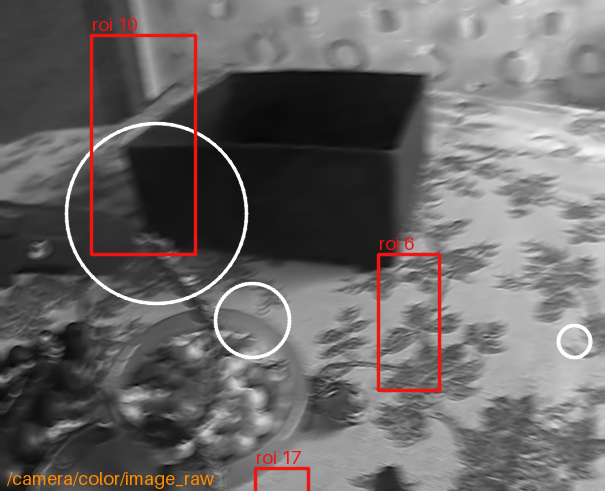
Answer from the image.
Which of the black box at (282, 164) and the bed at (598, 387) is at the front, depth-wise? The bed.
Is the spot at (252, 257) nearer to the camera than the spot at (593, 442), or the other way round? The spot at (593, 442).
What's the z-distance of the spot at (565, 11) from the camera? Roughly 70 in.
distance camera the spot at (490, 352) Roughly 8 in.
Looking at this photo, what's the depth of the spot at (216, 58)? Roughly 91 in.
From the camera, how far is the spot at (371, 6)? Roughly 79 in.
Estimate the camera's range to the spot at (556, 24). Roughly 71 in.
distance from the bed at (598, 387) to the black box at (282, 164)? Roughly 6 in.
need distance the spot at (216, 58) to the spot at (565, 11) Roughly 56 in.
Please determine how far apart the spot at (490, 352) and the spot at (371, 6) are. Roughly 81 in.
